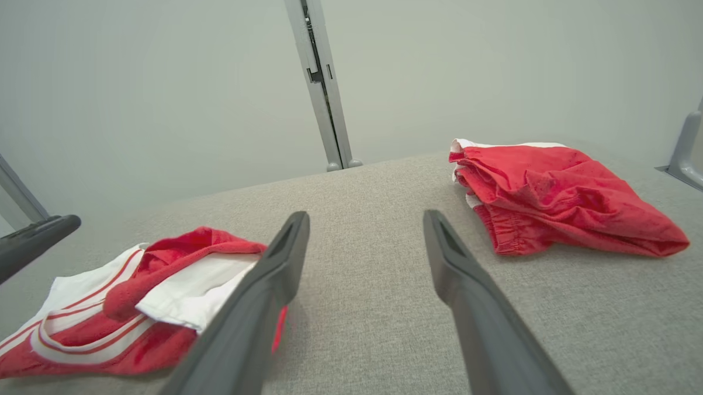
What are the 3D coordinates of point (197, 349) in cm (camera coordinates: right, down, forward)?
(-3.2, 3.2, 5.9)

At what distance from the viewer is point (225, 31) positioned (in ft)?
2.267

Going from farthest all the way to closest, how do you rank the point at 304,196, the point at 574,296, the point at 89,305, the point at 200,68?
the point at 200,68, the point at 304,196, the point at 89,305, the point at 574,296

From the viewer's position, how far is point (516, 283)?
9.12 inches

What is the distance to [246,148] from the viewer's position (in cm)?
84.1

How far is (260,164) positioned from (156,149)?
0.302 meters

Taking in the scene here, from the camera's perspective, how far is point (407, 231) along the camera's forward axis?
1.007ft

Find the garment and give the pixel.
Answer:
(175, 261)

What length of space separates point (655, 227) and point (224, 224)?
0.446 m

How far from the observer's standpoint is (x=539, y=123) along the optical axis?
806 millimetres

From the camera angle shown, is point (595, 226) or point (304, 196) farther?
point (304, 196)

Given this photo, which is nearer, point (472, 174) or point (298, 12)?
point (472, 174)

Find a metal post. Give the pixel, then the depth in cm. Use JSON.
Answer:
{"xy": [321, 80], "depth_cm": 75.7}

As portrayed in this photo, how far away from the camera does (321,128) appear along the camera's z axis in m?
0.816

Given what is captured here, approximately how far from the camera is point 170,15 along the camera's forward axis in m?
0.671

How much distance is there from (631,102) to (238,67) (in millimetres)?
1087

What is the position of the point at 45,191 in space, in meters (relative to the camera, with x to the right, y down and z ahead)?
(-0.991, -0.021, 0.898)

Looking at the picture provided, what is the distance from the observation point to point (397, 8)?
0.667m

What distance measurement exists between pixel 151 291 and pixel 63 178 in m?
1.038
